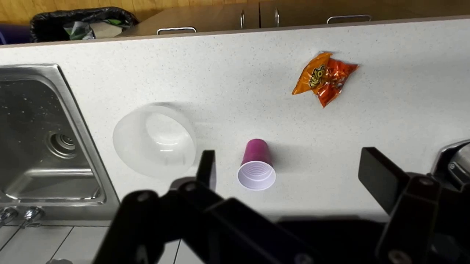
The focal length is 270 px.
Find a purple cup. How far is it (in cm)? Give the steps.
Pixel: (257, 173)
Endpoints: (247, 143), (260, 190)
Span in the image = sqrt((260 - 247)**2 + (190 - 143)**2) = 49 px
True span ~ 12.4 cm
Depth = focal length * true span / span in the image = 270 * 12.4 / 49 = 68.3 cm
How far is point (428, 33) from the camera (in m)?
0.541
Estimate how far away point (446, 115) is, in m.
0.630
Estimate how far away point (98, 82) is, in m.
0.656
